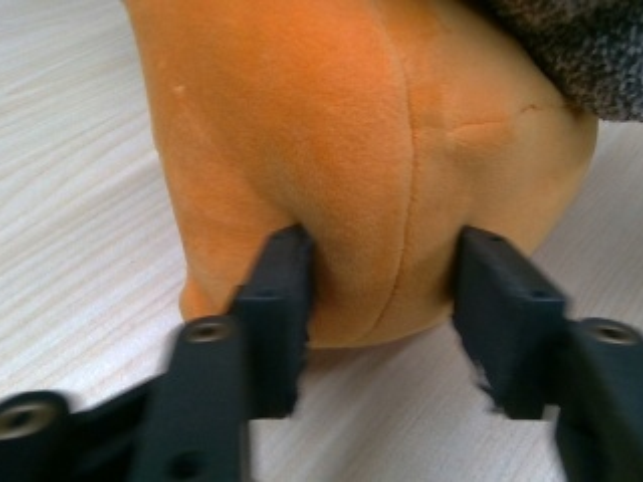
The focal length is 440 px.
Which sits in front relative to the camera, the spot at x=159, y=242 or the spot at x=581, y=428? the spot at x=581, y=428
Let me know the depth of the spot at x=157, y=197. Roughly is fine. 19 cm
From the spot at x=581, y=428, how far is the spot at x=589, y=207? Roughly is fine. 15 cm
Depth to the spot at x=591, y=350, please. Roughly is fine. 6 cm
Work out how far the spot at x=416, y=181 is from the camera's viewpoint. Roughly is fine. 9 cm
